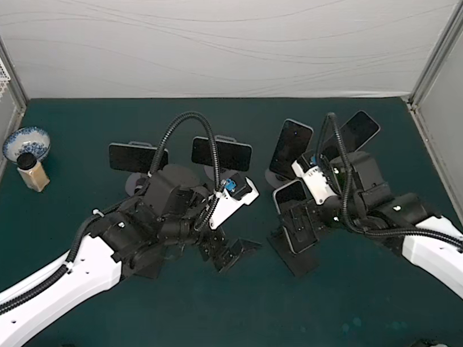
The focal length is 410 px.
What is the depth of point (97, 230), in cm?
55.4
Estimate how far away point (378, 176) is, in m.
0.642
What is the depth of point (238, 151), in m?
1.003
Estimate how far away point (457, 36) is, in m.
1.079
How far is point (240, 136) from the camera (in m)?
1.000
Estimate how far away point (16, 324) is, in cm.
43.9
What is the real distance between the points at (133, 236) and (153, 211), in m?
0.046
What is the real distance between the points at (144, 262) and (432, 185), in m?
0.850
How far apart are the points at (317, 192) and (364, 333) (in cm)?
33.0
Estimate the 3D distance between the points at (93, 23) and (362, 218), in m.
0.797
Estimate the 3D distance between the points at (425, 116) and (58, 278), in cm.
118.1
